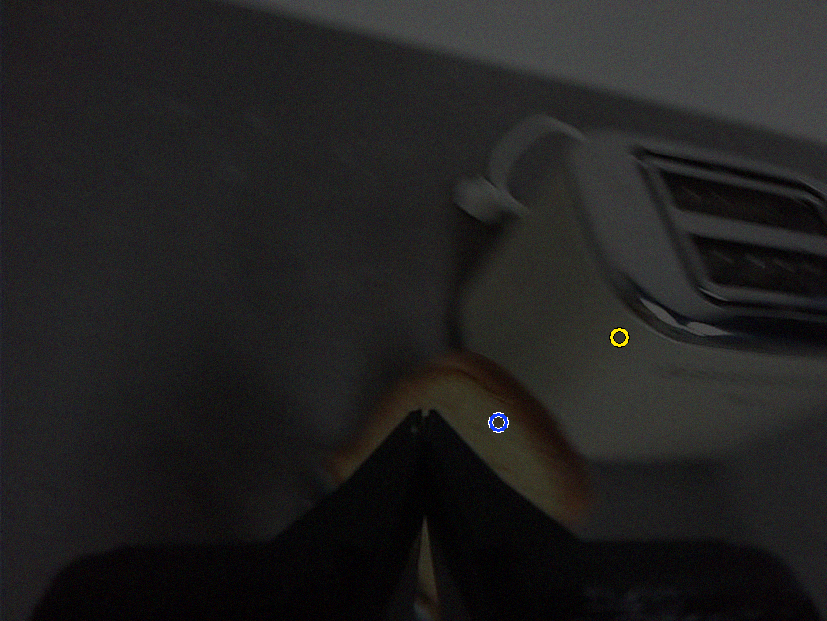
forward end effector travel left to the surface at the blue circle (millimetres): 116
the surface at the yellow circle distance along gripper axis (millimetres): 151
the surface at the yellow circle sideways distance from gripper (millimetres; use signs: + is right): 97
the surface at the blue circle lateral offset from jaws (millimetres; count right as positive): 34
